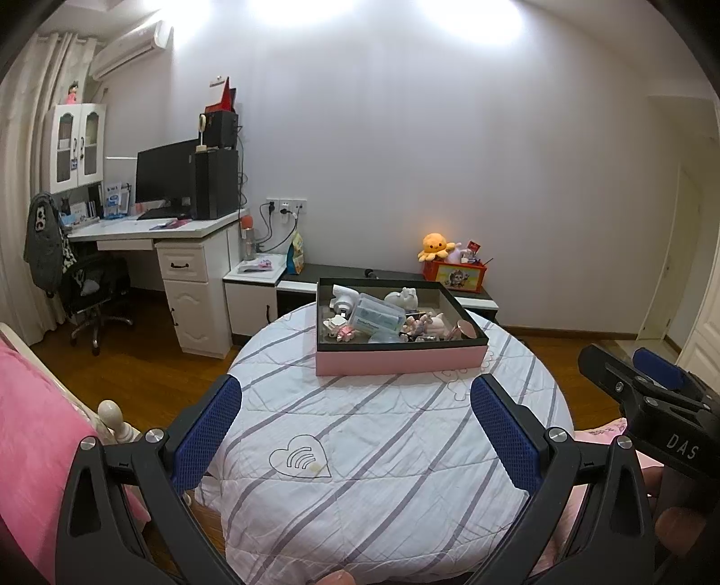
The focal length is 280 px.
Depth to the point at (517, 254), please. [cm] Answer in a sentence.
Answer:
The point at (517, 254) sits 160 centimeters from the camera.
Tell me the distance from the viewpoint to the point at (329, 203). [cm] Answer in a sentence.
Answer:
The point at (329, 203) is at a depth of 154 centimeters.
The point at (472, 140) — depth (cm)? Answer in a sentence.
Answer:
In this image, the depth of the point at (472, 140) is roughly 133 centimeters.
The point at (461, 386) or the point at (453, 185): which one is farther away from the camera? Answer in a sentence.
Answer:
In this photo, of the point at (461, 386) and the point at (453, 185), the more distant one is the point at (453, 185).
For the point at (558, 409) and the point at (543, 97), whose distance to the camera is larger? Answer in a sentence.
Answer:
Seen from the camera, of the point at (558, 409) and the point at (543, 97) the further one is the point at (543, 97).
Quick check: how far is the point at (543, 97) from the point at (517, 254) (cm)? Answer in a sentence.
Answer:
The point at (543, 97) and the point at (517, 254) are 113 centimeters apart.
